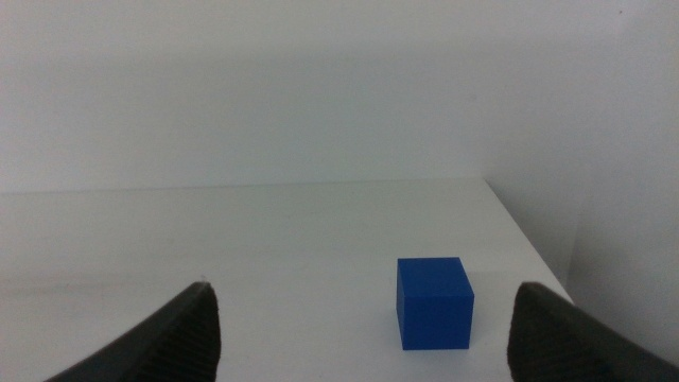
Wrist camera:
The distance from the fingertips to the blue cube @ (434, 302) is 23.4 cm.
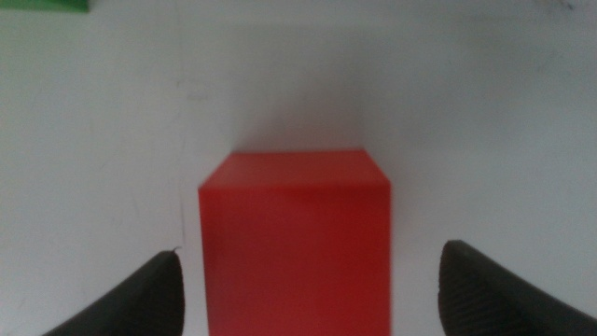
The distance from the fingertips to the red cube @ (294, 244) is 1.1 cm.
